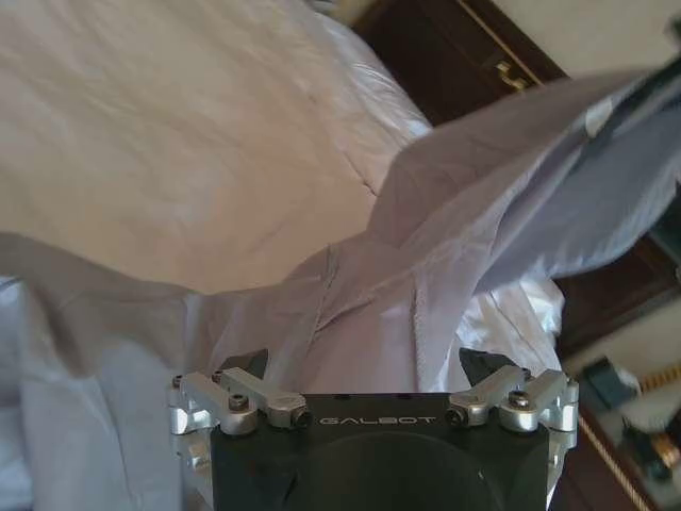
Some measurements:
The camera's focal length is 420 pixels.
Q: Tell me the distance from the camera to the spot at (144, 272).
[A] 0.3 m
[B] 0.7 m
A: A
Q: From the camera, how far is the spot at (133, 46)?
[A] 0.5 m
[B] 0.1 m
[C] 0.3 m
[D] 0.2 m
A: A
Q: Give the 3D distance separating the spot at (374, 85) and the spot at (451, 105).
[A] 0.4 m
[B] 1.0 m
A: A
Q: Give me the range from the camera to the spot at (374, 85).
[A] 0.8 m
[B] 1.7 m
A: B
